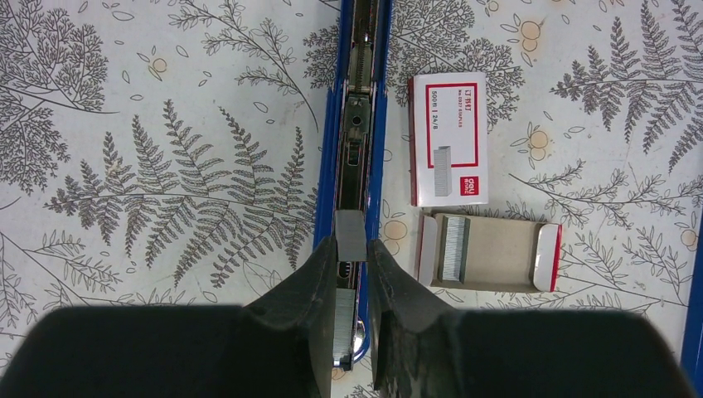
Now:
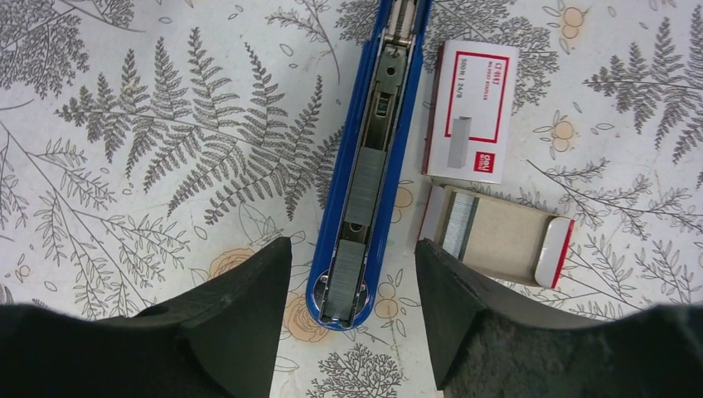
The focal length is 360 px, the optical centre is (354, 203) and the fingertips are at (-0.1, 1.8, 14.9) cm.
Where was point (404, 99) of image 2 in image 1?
[373, 144]
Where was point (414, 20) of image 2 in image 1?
[373, 66]
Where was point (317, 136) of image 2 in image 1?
[305, 185]
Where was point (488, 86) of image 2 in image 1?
[461, 113]
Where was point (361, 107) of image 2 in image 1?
[333, 158]
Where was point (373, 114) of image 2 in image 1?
[345, 164]
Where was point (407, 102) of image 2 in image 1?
[377, 147]
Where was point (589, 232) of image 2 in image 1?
[577, 231]
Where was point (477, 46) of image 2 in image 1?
[445, 77]
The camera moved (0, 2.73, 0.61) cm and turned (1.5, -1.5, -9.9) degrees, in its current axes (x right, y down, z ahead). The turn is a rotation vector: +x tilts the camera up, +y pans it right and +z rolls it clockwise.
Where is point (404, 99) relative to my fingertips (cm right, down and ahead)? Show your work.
Match in image 1: (373, 144)
Lens distortion: small
Without the rotation = (373, 144) rotated by (-1.5, 1.5, 9.9) degrees = (391, 158)
Shift in y = 158 - 99 = 59 px
Pixels from centre = 158 - 203 = -45 px
Depth = (focal length * move down - pixels from centre * move ahead) / shift = (360 * 2.73 - (-45) * 0.61) / 59 = (982.8 - (-27.45)) / 59 = 1010.25 / 59 = 17.1 cm
Right of the camera = (x - centre x) * depth / focal length = (404 - 354) * 17.1 / 360 = 2.4 cm
Down from the camera = (y - centre y) * depth / focal length = (99 - 203) * 17.1 / 360 = -4.9 cm
Offset = (right, down, depth) - fingertips = (2.4, -4.9, 17.1) - (-0.1, 1.8, 14.9) = (2.5, -6.7, 2.2) cm
Between the fingers? no
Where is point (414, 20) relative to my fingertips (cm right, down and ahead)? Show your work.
Match in image 1: (373, 66)
Lens distortion: small
Without the rotation = (373, 66) rotated by (-1.5, 1.5, 9.9) degrees = (405, 82)
Shift in y = 82 - 20 = 62 px
Pixels from centre = 82 - 203 = -121 px
Depth = (focal length * move down - pixels from centre * move ahead) / shift = (360 * 2.73 - (-121) * 0.61) / 62 = (982.8 - (-73.81)) / 62 = 1056.61 / 62 = 17.0 cm
Right of the camera = (x - centre x) * depth / focal length = (414 - 354) * 17.0 / 360 = 2.8 cm
Down from the camera = (y - centre y) * depth / focal length = (20 - 203) * 17.0 / 360 = -8.6 cm
Offset = (right, down, depth) - fingertips = (2.8, -8.6, 17.0) - (-0.1, 1.8, 14.9) = (2.9, -10.4, 2.1) cm
Between the fingers? no
